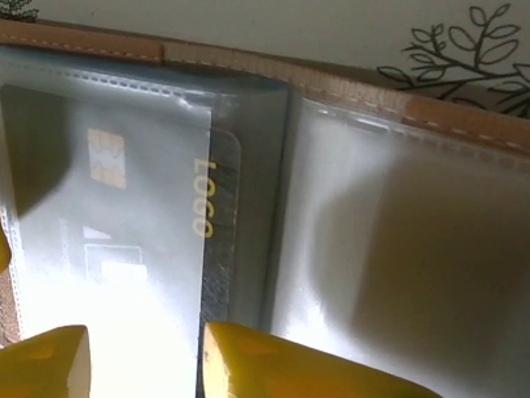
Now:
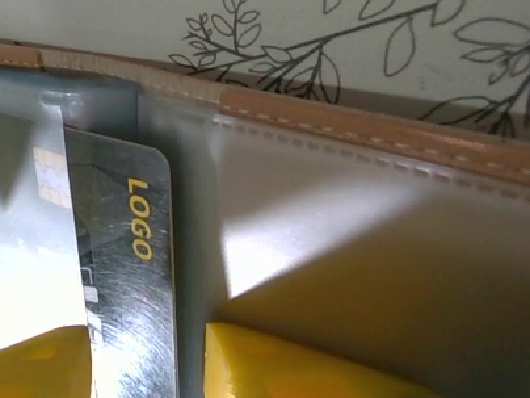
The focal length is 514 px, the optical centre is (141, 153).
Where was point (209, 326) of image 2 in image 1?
on the gripper
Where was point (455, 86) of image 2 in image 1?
out of view
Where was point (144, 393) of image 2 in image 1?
out of view
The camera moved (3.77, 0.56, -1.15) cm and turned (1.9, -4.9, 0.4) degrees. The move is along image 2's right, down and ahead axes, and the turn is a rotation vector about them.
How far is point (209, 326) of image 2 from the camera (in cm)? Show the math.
Same point in image 1: it moves with the camera, so can't triangulate
Estimated depth ≈ 8.7 cm
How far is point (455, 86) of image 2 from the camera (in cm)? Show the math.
Same point in image 1: out of view, so can't triangulate
Estimated depth ≈ 6.1 cm
